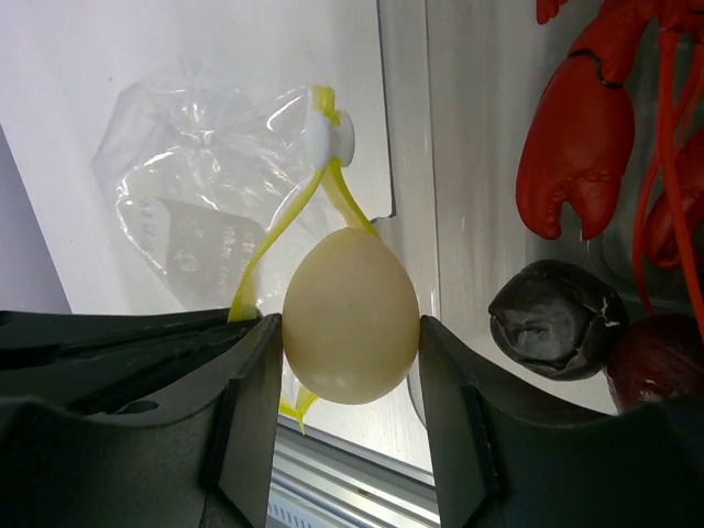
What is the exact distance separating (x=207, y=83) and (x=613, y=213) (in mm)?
296

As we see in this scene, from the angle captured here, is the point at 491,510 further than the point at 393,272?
No

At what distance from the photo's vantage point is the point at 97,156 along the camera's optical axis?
1.539 feet

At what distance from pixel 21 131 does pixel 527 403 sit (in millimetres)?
705

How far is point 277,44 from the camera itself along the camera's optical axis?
28.4cm

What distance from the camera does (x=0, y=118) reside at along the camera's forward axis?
57.9 cm

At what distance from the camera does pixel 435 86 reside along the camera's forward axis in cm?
23.5

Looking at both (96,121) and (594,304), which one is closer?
(594,304)

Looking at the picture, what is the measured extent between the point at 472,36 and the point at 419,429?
0.889ft

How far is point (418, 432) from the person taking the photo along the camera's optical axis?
33.7 cm

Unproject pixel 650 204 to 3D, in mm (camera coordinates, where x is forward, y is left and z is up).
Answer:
(188, -130, 28)

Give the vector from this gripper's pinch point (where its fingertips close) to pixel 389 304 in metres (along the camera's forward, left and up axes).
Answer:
(-0.019, -0.012, 0.009)

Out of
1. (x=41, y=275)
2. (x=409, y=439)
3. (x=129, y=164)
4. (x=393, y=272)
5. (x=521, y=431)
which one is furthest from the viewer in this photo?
(x=41, y=275)

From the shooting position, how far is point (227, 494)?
0.08 metres

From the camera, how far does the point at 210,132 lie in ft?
1.15

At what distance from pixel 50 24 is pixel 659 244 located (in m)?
0.56

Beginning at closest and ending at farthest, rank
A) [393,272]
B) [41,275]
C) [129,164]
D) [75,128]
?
[393,272] → [129,164] → [75,128] → [41,275]

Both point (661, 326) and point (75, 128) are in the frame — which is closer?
point (661, 326)

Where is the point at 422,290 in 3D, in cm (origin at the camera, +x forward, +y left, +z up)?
(28.8, -4.4, -1.5)

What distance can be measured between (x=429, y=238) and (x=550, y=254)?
0.07m

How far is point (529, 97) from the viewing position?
211mm

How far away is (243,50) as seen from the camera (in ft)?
0.99

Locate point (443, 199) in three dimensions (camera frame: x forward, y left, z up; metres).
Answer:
(0.256, -0.052, 0.041)

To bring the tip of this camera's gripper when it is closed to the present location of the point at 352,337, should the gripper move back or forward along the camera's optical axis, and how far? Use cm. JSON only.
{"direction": "back", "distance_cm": 2.1}

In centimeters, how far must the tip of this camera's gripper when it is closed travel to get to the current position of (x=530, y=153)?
11.8

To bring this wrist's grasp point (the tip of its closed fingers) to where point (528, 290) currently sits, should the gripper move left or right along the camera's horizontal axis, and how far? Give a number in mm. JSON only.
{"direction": "right", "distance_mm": 80}

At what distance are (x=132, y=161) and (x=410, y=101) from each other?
312 millimetres
